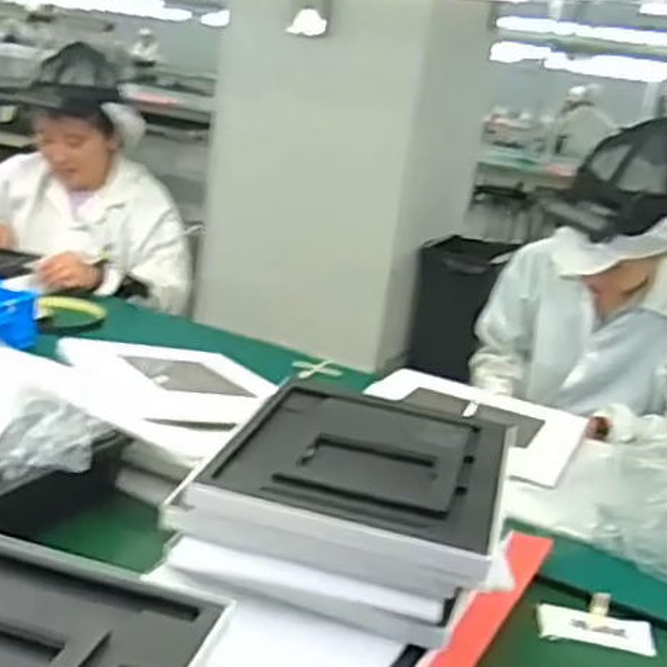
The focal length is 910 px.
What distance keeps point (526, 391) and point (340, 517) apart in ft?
3.050

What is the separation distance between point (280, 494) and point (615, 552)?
0.466 meters

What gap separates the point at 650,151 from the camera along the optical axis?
1.316 m

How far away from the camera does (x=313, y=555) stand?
2.364 feet

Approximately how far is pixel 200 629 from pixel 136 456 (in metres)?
0.494

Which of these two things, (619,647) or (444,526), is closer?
(444,526)

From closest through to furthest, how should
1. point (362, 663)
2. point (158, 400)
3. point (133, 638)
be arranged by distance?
1. point (133, 638)
2. point (362, 663)
3. point (158, 400)

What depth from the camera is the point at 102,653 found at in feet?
1.716

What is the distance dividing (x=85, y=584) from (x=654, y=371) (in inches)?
44.42

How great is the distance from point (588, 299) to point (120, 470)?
0.865 m

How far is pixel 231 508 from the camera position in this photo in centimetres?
72.9

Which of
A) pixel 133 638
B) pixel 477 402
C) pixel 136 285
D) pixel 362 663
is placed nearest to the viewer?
pixel 133 638

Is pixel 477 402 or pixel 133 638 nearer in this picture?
pixel 133 638

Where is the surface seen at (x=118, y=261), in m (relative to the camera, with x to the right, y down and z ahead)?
(-0.424, -0.141, 1.785)

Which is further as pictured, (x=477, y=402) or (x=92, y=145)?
(x=92, y=145)

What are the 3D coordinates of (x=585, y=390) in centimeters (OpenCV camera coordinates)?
(42.8, 9.7, 155.7)

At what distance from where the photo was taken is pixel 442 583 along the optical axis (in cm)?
70.5

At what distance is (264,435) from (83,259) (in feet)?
3.037

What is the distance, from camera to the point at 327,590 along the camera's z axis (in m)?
0.723

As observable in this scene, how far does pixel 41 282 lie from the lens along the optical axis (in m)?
1.624

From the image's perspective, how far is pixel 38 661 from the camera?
50.9 centimetres

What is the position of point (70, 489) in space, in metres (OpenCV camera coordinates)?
(-0.282, 0.167, 0.956)

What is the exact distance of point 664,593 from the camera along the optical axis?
0.954 meters
